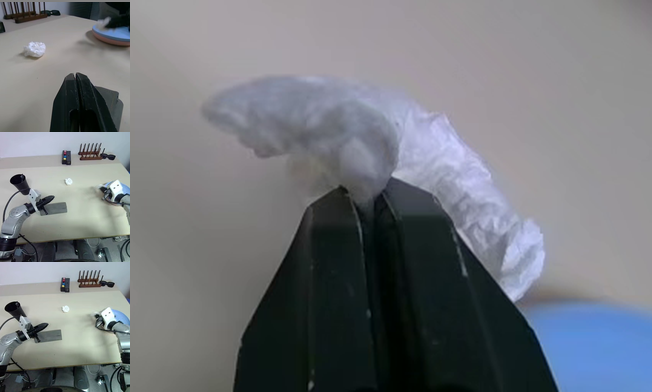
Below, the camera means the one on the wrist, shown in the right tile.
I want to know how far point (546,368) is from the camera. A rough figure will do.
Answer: roughly 0.07 meters
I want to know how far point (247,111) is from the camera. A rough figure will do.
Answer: roughly 0.10 meters
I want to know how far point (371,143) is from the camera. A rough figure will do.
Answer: roughly 0.09 meters
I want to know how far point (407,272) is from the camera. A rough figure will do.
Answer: roughly 0.07 meters
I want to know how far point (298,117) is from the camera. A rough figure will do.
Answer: roughly 0.10 meters
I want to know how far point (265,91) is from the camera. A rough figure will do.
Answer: roughly 0.10 meters
